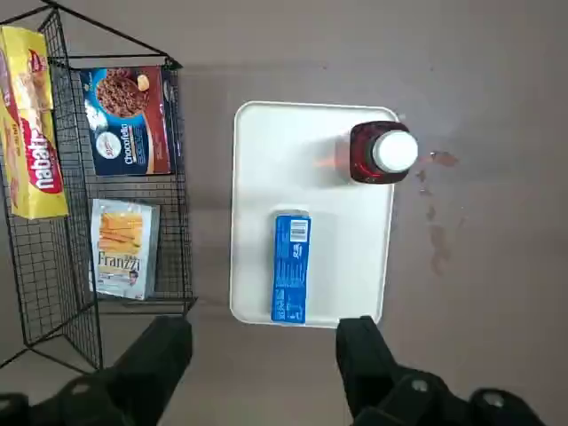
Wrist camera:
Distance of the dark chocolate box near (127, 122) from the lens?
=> 50.6 cm
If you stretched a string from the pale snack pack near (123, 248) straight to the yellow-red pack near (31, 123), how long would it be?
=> 24.5 cm
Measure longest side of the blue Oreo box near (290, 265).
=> 17.9 cm
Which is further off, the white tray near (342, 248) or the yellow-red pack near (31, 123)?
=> the white tray
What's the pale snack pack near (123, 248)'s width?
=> 10.0 cm
